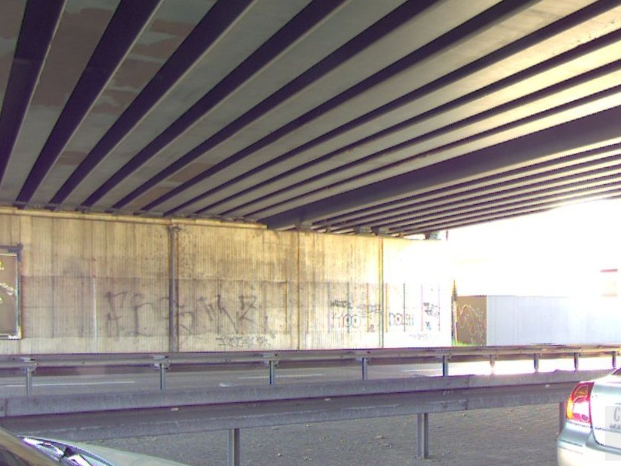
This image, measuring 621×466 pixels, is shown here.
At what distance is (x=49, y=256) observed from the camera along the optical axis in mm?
24860

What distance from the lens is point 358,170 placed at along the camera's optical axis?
72.4 feet

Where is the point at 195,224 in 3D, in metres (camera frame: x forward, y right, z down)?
(27.99, -4.32, -0.30)

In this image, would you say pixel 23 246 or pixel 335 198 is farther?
pixel 335 198

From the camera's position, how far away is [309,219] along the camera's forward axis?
107 feet

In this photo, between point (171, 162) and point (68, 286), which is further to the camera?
point (68, 286)

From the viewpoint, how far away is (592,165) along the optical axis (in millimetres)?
21783

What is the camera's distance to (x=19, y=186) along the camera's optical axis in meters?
25.2

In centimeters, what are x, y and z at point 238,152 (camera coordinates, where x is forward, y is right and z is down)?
(1860, -176, -184)

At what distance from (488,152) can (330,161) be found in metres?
4.46

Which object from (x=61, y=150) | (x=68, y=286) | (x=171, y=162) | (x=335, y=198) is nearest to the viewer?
(x=61, y=150)

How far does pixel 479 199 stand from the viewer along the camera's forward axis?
2714cm

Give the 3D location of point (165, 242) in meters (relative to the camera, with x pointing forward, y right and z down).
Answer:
(27.32, -5.28, 0.33)

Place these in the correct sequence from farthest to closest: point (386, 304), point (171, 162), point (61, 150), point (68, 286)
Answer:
point (386, 304) → point (68, 286) → point (171, 162) → point (61, 150)

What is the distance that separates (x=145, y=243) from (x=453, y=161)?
11192 millimetres

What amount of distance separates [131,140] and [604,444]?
1398 cm

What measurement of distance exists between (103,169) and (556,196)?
15338mm

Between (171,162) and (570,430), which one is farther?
(171,162)

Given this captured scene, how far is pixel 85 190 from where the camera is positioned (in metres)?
26.5

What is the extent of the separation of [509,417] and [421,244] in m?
25.2

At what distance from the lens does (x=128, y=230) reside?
1045 inches

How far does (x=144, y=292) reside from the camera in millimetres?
26678

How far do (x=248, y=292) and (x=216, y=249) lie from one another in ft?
6.62
